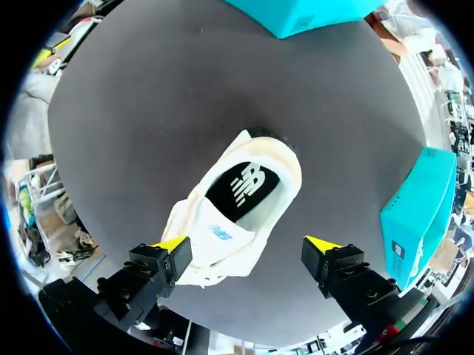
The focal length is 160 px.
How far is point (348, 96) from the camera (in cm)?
20.1
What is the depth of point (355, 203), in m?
0.25
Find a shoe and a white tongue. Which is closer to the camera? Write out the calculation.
Shoe: at (278, 173), depth ≈ 12.0 cm
White tongue: at (211, 236), depth ≈ 14.7 cm
Compare the depths: 12.0 < 14.7
Closer to the camera: shoe
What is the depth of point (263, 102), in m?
0.20
